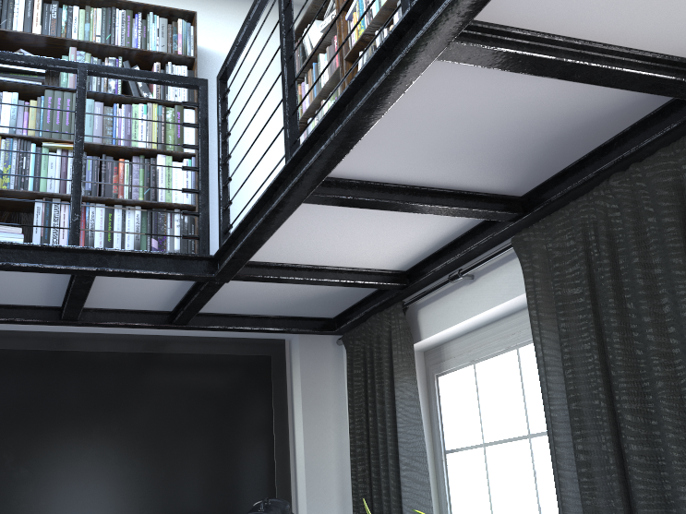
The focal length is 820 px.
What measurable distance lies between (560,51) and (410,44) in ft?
1.32

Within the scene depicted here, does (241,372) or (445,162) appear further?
(241,372)

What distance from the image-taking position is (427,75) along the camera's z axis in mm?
2044

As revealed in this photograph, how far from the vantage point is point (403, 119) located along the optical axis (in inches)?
89.0

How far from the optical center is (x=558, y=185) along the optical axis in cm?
274

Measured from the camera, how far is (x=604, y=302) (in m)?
2.45

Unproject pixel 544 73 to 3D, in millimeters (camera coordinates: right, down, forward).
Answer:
(472, -433, 1946)

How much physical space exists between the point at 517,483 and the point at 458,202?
3.76 ft

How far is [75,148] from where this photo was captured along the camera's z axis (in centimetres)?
325

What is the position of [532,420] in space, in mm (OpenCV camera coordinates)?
(704, 609, 3122)

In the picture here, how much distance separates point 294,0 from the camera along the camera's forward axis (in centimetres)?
502

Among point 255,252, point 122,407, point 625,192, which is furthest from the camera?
point 122,407

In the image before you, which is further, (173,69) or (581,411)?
(173,69)

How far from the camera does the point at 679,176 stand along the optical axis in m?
2.21

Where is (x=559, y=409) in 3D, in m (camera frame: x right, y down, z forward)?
(0.66, 0.47, 2.57)

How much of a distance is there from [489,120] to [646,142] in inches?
17.5

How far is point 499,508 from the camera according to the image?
3.28 metres

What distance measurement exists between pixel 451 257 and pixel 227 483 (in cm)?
171

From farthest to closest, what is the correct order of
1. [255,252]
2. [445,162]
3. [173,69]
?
1. [173,69]
2. [255,252]
3. [445,162]

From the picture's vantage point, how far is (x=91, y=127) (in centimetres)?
399

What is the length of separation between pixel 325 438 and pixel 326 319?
24.5 inches

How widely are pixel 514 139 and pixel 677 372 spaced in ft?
2.56
